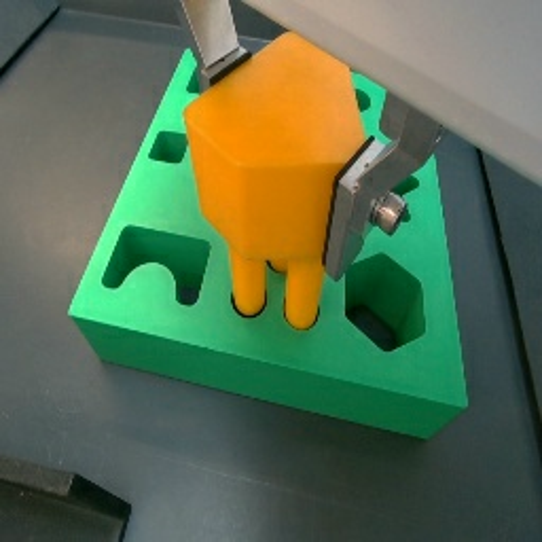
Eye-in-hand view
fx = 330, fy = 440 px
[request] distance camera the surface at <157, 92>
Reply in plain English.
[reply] About 0.374 m.
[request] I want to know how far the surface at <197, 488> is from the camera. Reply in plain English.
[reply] It's 0.200 m away.
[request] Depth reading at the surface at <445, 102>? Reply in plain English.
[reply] Roughly 0.066 m.
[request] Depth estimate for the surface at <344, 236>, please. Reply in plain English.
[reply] The camera is 0.121 m from the surface at <344, 236>.
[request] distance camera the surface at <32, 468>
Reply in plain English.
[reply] Close to 0.144 m.
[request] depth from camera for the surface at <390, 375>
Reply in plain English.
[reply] 0.181 m.
